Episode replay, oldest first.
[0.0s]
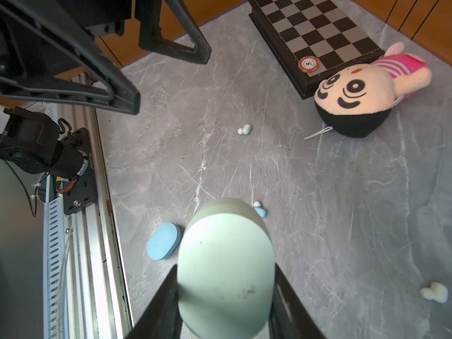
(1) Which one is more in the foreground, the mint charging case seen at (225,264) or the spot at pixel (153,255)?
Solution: mint charging case seen at (225,264)
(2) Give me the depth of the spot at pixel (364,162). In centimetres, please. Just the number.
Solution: 32.5
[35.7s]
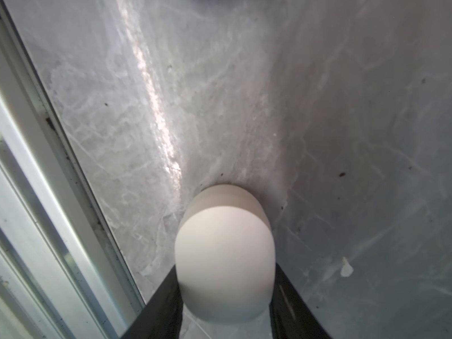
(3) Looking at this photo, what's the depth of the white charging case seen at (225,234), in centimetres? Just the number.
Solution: 7.5
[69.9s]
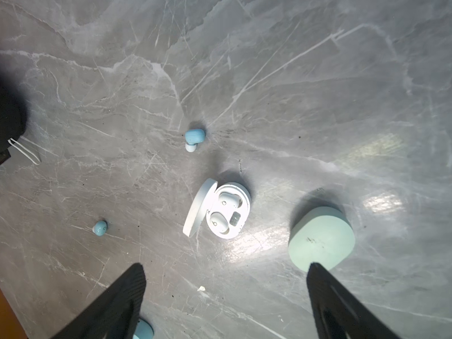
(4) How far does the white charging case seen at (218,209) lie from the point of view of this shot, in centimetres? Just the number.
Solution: 19.5
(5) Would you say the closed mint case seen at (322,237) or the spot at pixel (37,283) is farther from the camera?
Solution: spot at pixel (37,283)
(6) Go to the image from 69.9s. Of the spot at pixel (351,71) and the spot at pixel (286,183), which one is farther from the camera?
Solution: spot at pixel (286,183)
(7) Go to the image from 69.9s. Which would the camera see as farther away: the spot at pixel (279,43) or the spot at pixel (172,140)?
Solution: spot at pixel (172,140)
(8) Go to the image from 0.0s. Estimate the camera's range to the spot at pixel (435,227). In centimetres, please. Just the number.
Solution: 27.5
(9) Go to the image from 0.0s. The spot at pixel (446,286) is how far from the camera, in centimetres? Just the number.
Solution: 25.2
